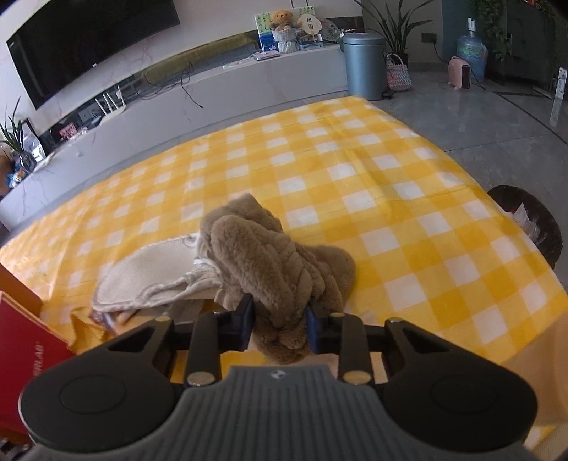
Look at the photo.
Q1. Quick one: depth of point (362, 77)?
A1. about 1.24 meters

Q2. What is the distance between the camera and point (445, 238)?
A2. about 0.23 meters

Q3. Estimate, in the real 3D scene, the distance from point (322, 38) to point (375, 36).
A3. about 0.37 meters

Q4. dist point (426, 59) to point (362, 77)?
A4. about 0.99 meters

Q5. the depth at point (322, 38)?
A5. about 1.29 meters

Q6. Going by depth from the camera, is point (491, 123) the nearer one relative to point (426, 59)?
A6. yes

